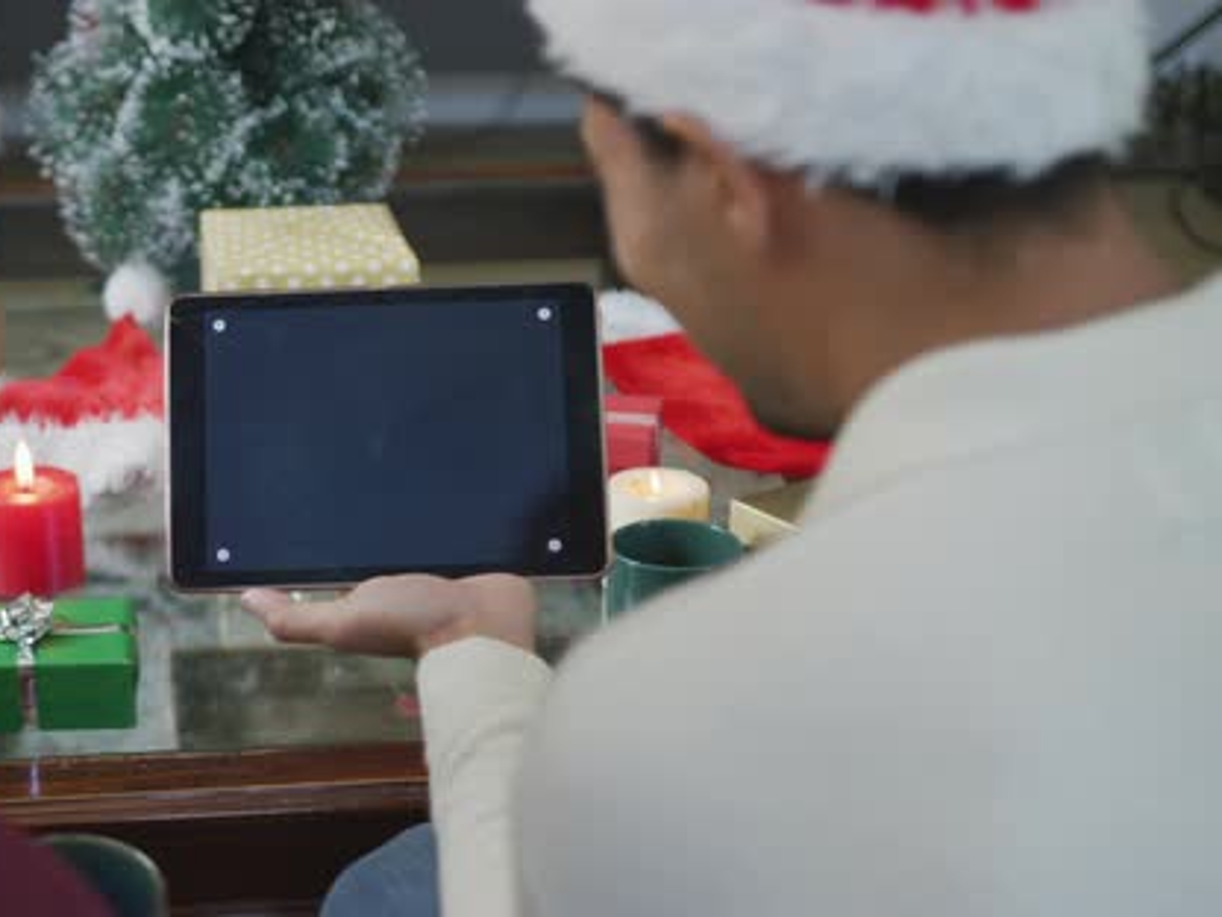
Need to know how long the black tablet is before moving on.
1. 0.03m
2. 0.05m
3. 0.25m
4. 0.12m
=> 3
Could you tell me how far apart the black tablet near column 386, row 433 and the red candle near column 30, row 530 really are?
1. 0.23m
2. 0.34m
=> 1
